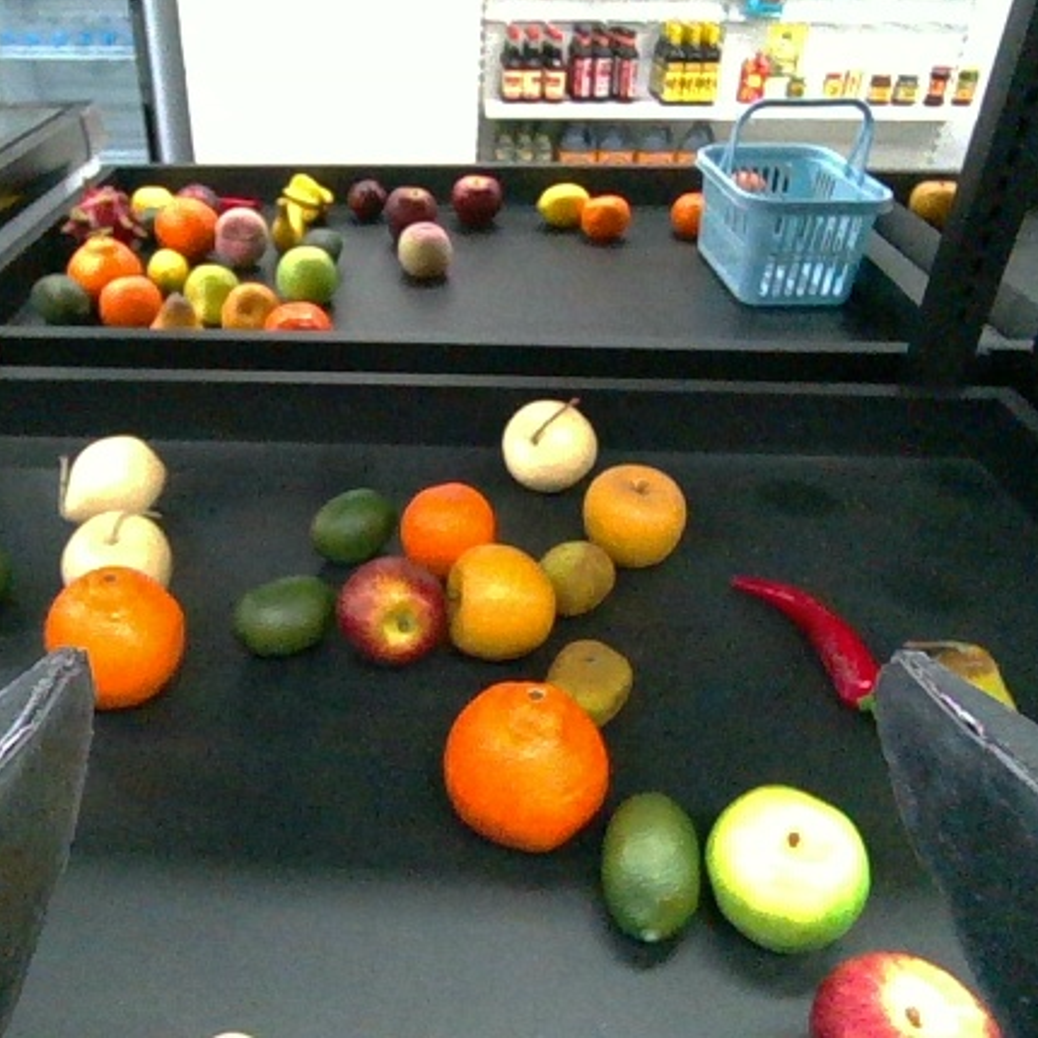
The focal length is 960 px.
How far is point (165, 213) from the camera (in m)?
1.423
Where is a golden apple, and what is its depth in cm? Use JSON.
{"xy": [636, 515], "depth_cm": 78.5}
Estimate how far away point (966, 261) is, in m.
0.937
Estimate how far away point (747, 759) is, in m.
0.632
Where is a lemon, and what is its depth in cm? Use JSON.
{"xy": [500, 597], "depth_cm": 68.7}
